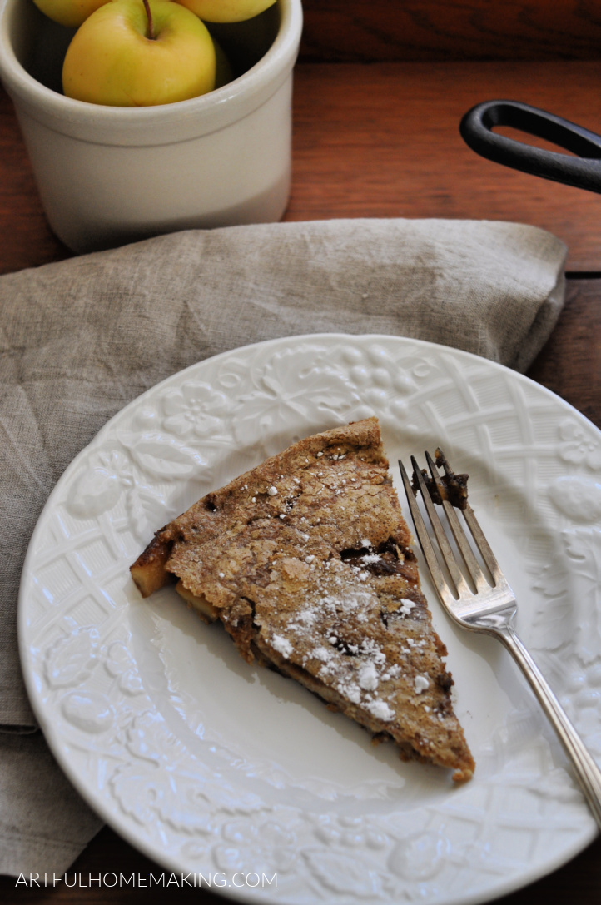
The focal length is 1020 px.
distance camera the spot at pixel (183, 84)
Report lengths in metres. Roughly 0.332 metres.
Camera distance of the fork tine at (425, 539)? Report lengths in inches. It's roughly 12.9 inches from the lens.
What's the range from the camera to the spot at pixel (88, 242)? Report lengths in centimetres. Maybe 38.3 centimetres.
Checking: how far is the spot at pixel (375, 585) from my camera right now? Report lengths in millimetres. 309 millimetres.
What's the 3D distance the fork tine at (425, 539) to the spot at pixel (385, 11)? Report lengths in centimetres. Estimated: 23.9 centimetres.
